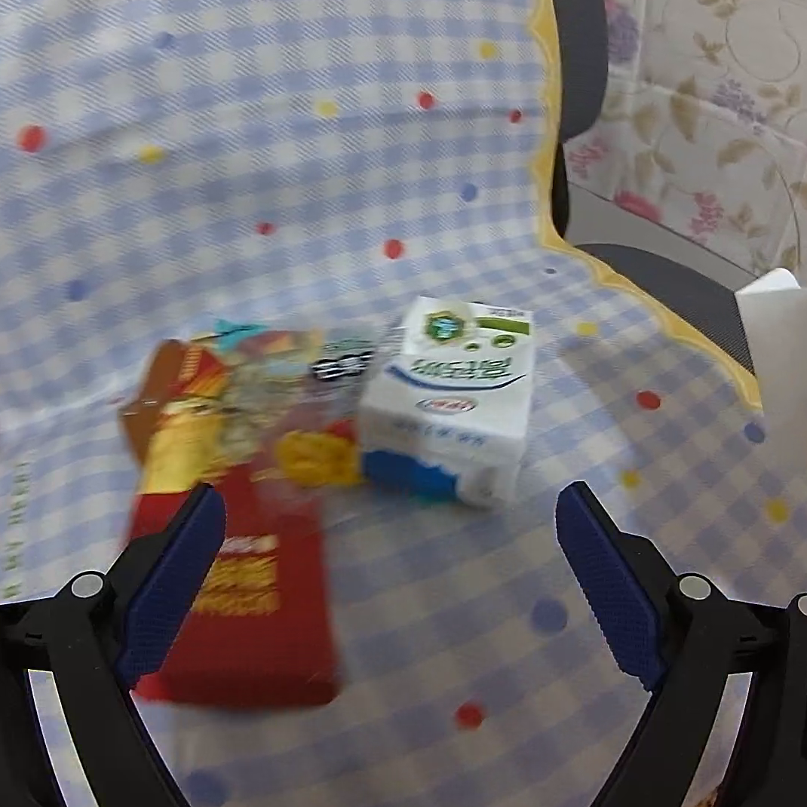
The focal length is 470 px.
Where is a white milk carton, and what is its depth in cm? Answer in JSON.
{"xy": [444, 408], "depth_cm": 17.4}
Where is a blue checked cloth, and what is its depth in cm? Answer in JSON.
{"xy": [139, 115], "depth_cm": 20.5}
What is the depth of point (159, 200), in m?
0.24
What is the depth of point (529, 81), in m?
0.30
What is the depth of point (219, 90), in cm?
22.2
